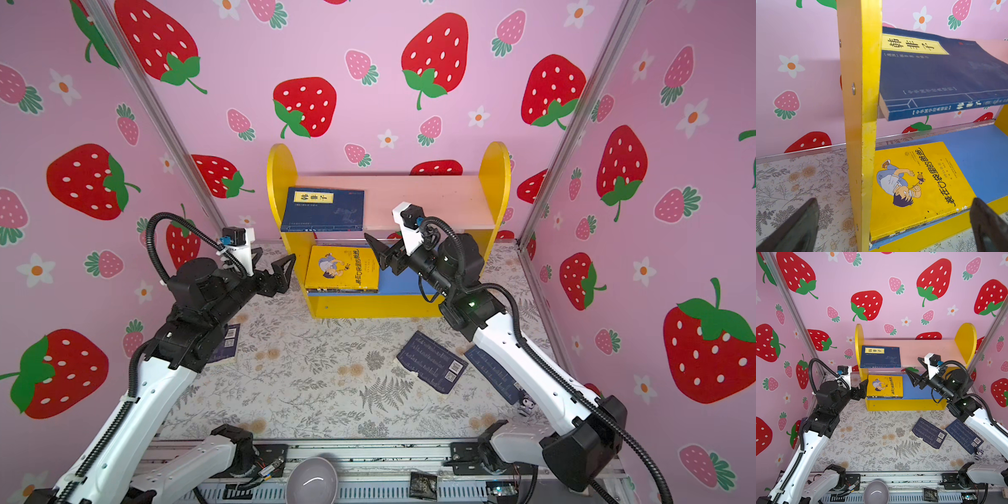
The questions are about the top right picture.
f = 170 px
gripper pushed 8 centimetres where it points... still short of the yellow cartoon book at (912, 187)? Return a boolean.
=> True
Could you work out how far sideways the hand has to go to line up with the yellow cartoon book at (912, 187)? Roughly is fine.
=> Approximately 3 centimetres to the right.
